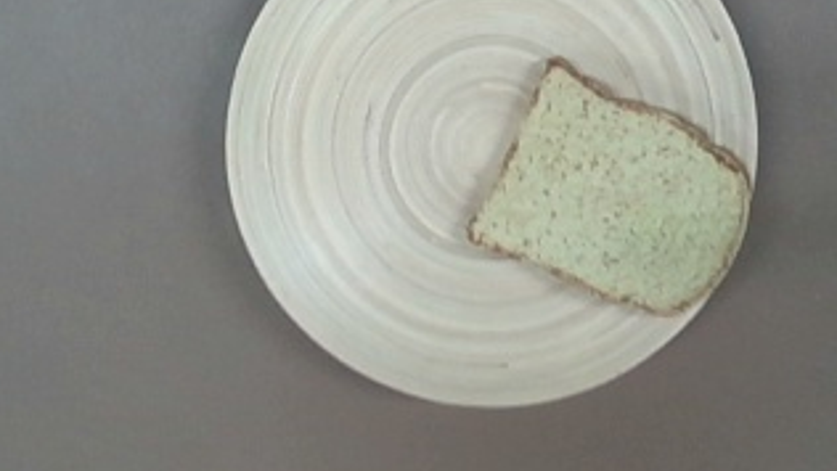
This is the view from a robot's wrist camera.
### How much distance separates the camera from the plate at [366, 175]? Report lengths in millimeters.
609 millimetres

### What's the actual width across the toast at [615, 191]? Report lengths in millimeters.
144 millimetres

